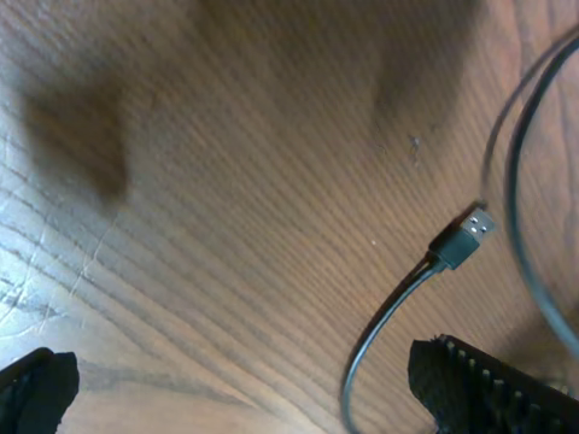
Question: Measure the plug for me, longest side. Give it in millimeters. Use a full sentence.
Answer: The object referred to as the plug is roughly 33 mm long.

